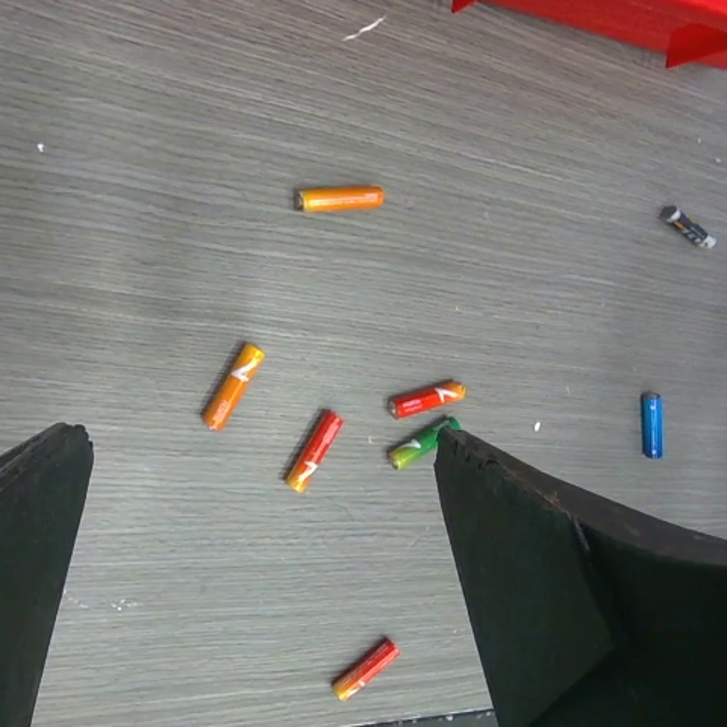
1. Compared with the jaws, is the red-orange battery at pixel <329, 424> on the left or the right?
Right.
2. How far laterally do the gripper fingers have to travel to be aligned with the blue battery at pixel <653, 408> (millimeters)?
Right: 246 millimeters.
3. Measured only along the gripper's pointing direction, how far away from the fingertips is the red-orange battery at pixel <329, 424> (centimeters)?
Approximately 8.6 centimeters.
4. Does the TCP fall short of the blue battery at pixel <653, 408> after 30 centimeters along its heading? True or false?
False.
